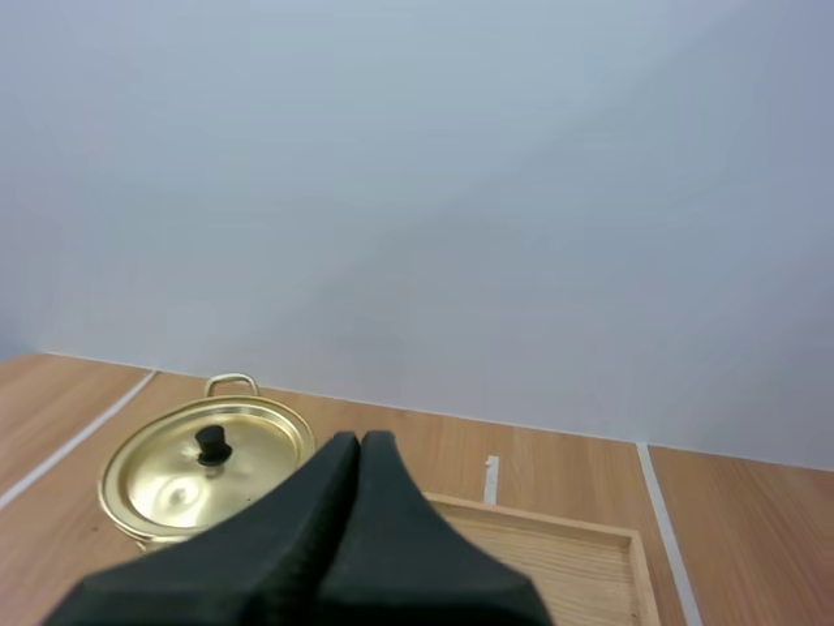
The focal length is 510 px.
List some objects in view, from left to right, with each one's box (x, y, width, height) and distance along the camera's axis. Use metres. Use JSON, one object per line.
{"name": "gold pot with lid", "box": [99, 373, 216, 177], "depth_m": 0.414}
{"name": "wooden tray", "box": [426, 494, 233, 132], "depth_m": 0.412}

